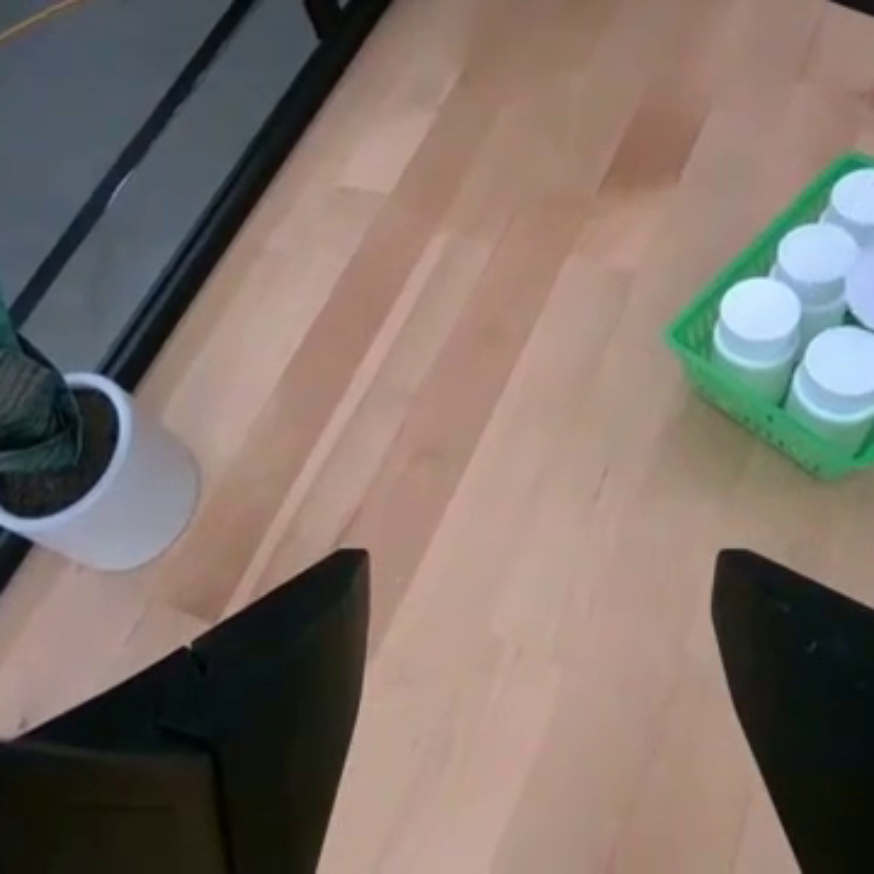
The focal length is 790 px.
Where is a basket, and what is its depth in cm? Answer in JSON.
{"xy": [821, 447], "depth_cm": 35.9}
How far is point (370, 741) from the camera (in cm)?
39.0
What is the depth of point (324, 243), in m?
0.549
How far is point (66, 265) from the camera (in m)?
1.940
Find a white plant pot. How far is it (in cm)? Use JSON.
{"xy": [108, 477], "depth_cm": 40.7}
